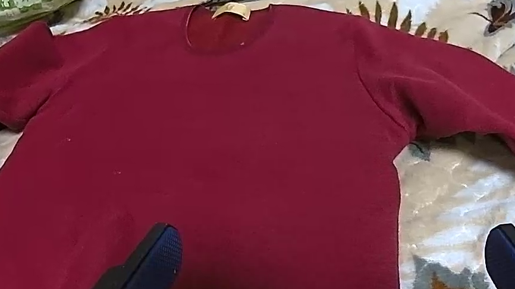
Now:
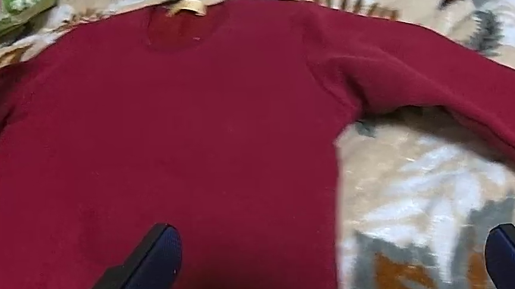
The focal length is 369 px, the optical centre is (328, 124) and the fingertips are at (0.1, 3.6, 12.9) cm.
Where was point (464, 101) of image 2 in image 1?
out of view
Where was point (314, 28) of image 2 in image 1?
[365, 43]
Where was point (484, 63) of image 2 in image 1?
out of view
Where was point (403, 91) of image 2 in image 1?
[460, 116]
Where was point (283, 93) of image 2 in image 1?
[336, 108]
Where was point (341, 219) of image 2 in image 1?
[399, 243]
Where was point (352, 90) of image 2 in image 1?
[408, 111]
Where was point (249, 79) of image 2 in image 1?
[299, 91]
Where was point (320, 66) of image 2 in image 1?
[374, 84]
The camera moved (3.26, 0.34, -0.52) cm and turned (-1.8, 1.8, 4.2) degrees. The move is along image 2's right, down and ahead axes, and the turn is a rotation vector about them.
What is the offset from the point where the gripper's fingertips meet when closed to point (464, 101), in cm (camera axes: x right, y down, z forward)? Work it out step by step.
Match in image 1: out of view, so can't triangulate
Estimated depth ~ 23.5 cm
Right of the camera ~ 9.1 cm
Down from the camera ~ -1.6 cm
Offset = (right, down, depth) - fingertips = (9.1, -1.6, 23.5) - (0.1, 3.6, 12.9) = (9.0, -5.2, 10.6) cm
Between the fingers? no
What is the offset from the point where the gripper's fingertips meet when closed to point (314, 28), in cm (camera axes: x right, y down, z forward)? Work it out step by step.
Match in image 1: (365, 43)
Lens distortion: small
Without the rotation = (365, 43) rotated by (1.8, -1.8, -4.2) degrees = (347, 29)
Parallax in x = 347 - 314 = 33 px
Pixels from centre = 347 - 328 = 19 px
Depth = (focal length * move right - pixels from centre * move ahead) / parallax = (369 * 3.26 - 19 * (-0.52)) / 33 = (1202.94 - (-9.88)) / 33 = 1212.82 / 33 = 36.8 cm
Right of the camera ~ -1.4 cm
Down from the camera ~ -9.8 cm
Offset = (right, down, depth) - fingertips = (-1.4, -9.8, 36.8) - (0.1, 3.6, 12.9) = (-1.5, -13.4, 23.9) cm
Between the fingers? no
